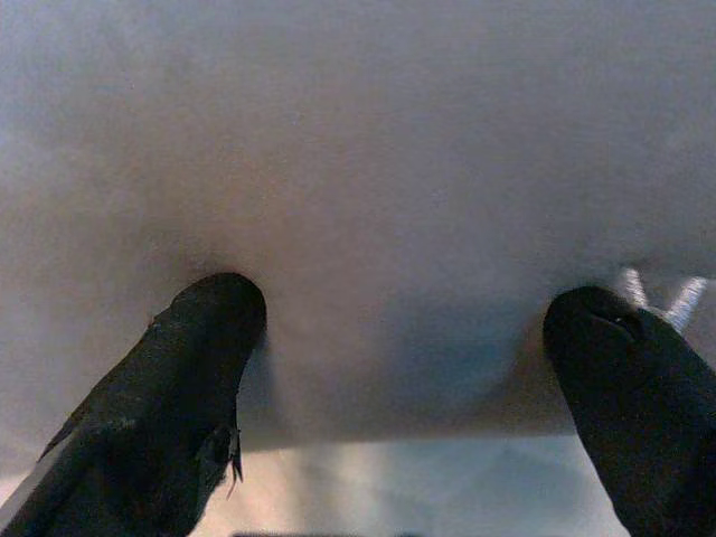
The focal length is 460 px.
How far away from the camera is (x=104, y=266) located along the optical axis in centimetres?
9.3

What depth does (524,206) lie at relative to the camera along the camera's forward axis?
86 mm

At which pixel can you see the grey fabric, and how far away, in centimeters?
(392,168), 8.3 centimeters

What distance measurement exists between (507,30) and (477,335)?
57mm

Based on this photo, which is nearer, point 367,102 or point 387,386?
point 367,102

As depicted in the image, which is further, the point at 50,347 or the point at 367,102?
the point at 50,347

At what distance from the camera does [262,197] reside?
87 mm

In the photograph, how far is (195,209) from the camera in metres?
0.088

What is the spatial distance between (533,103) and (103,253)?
0.280ft

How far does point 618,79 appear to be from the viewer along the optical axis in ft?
0.245

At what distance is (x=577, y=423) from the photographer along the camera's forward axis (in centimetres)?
8.3

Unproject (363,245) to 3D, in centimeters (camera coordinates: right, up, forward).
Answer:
(0.1, 0.5, 9.0)

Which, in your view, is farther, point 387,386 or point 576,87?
point 387,386

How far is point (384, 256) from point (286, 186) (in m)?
0.023

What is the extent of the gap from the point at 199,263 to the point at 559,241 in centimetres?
7.1

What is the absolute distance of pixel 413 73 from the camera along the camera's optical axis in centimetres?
7.5

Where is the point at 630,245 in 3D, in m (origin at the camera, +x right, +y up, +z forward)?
(0.052, 0.005, 0.088)

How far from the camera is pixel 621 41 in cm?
7.2
